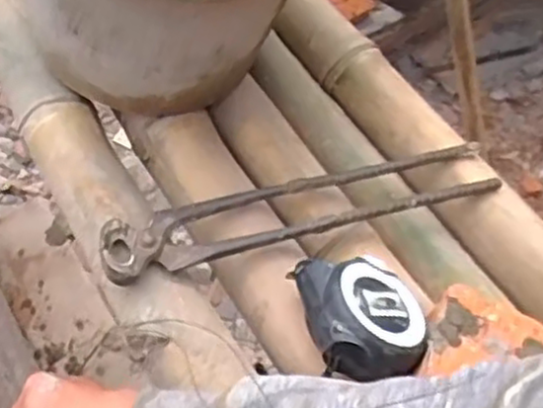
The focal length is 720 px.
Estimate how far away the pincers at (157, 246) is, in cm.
53.2
